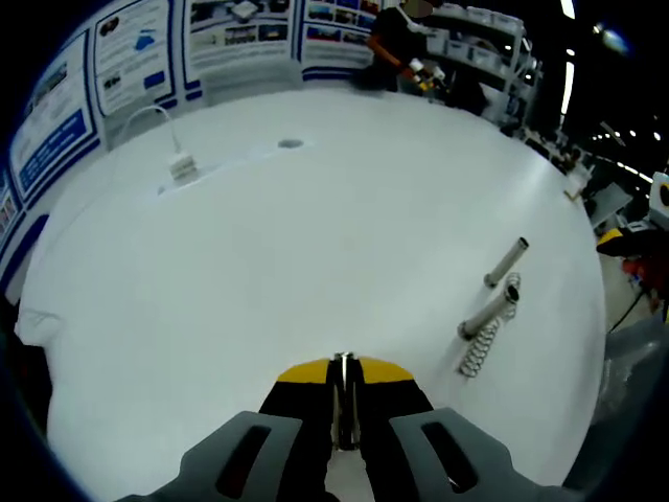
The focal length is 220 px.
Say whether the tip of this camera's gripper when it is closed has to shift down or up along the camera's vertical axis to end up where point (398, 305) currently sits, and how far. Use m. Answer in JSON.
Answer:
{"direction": "up", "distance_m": 0.022}

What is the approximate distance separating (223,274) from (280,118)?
1.384 ft

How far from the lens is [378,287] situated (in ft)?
0.546

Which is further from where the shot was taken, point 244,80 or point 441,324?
point 244,80

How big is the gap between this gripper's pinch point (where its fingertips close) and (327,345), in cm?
2.1

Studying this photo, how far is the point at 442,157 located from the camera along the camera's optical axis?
358mm

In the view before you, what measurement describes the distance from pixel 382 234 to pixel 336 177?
0.106m

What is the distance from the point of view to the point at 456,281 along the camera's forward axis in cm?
17.5

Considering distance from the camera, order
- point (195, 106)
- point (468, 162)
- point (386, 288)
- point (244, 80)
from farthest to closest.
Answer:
point (195, 106) → point (244, 80) → point (468, 162) → point (386, 288)

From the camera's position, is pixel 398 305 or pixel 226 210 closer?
pixel 398 305

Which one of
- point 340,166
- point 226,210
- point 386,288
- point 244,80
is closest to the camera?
point 386,288

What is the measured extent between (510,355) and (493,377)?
0.029 meters

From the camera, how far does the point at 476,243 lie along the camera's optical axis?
211 mm

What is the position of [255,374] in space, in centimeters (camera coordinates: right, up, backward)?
(-5.1, -7.3, -11.6)

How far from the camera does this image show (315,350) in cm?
13.1

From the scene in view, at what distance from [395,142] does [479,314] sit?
0.351 metres

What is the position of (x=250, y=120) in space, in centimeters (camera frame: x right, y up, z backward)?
(-20.1, 31.1, -41.4)

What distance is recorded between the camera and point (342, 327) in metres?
0.143

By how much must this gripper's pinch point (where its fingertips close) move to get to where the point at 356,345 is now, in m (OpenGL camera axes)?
(0.009, 0.000, -0.020)

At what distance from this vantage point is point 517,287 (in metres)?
0.166

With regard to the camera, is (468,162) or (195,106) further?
(195,106)

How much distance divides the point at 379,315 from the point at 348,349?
34 millimetres

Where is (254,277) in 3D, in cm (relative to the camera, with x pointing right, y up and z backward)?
(-6.4, -1.6, -16.1)

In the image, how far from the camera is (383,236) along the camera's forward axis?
7.92 inches

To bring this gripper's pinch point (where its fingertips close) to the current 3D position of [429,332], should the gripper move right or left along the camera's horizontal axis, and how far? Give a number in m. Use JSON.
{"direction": "right", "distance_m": 0.062}

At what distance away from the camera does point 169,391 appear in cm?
9.5

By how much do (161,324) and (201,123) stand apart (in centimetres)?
54.9
